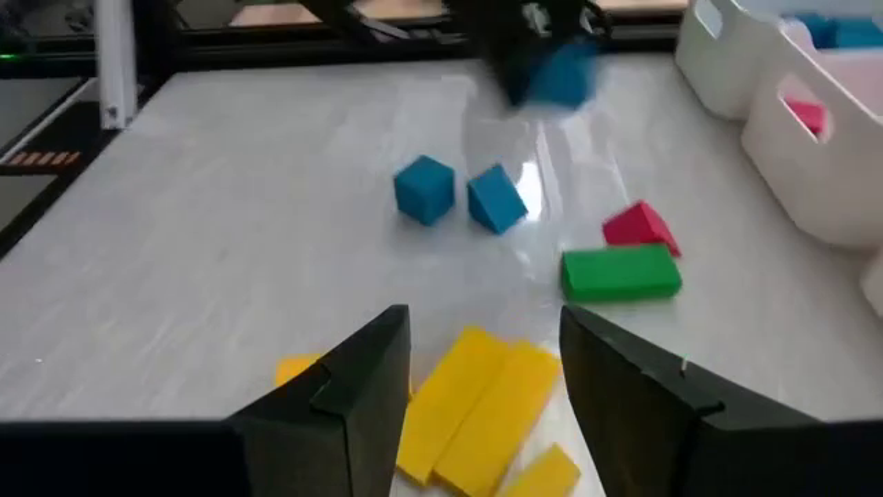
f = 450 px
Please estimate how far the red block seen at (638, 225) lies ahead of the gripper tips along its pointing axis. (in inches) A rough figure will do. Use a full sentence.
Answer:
The approach depth from the fingertips to the red block seen at (638, 225) is about 6 inches.
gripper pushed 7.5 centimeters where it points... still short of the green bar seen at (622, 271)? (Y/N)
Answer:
Y
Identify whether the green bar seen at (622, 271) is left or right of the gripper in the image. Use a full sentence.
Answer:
Relative to the gripper, the green bar seen at (622, 271) is on the right.
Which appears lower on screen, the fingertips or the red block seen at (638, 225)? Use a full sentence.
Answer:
The fingertips are lower in the picture.
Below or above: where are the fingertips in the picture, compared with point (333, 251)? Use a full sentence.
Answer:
The fingertips appear below point (333, 251) in the picture.
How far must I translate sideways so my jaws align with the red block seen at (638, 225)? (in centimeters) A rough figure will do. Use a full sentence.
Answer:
Compared with the fingertips, the red block seen at (638, 225) sits off to the side by 11 centimeters right.
